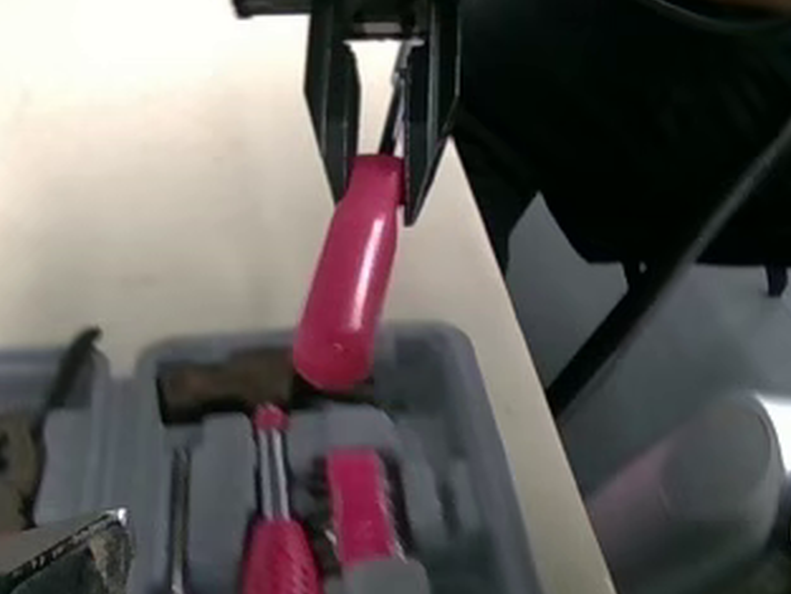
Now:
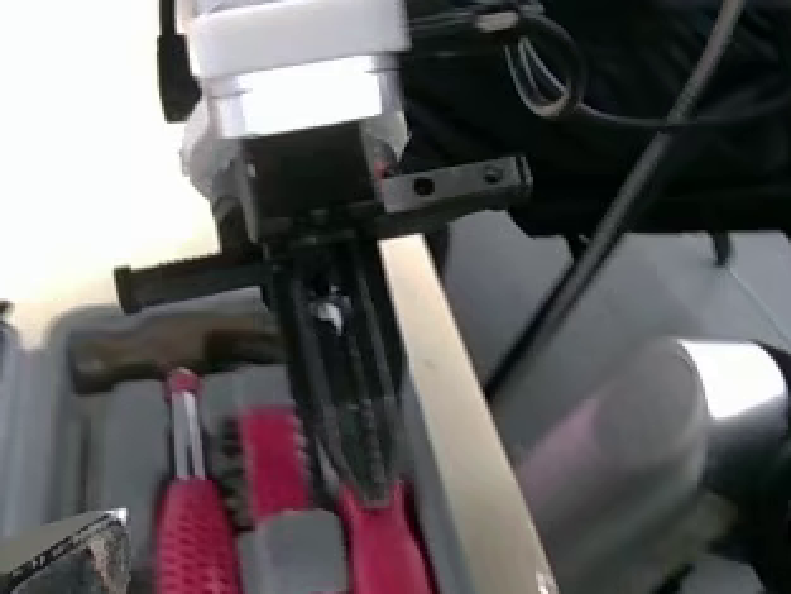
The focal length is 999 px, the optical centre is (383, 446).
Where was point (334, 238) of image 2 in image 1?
moved
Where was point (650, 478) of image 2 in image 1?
[719, 532]
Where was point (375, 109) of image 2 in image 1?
moved
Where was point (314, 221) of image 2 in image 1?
moved
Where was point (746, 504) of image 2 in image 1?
out of view
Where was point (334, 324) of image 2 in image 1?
moved
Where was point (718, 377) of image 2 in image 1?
out of view
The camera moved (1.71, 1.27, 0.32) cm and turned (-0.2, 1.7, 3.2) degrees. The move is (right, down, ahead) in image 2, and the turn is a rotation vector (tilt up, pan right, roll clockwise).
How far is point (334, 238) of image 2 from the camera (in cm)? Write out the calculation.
Same point in image 1: it moved, so can't triangulate
Depth by eye ≈ 26.2 cm
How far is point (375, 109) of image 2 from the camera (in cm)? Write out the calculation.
Same point in image 1: it moved, so can't triangulate
Depth by eye ≈ 21.4 cm
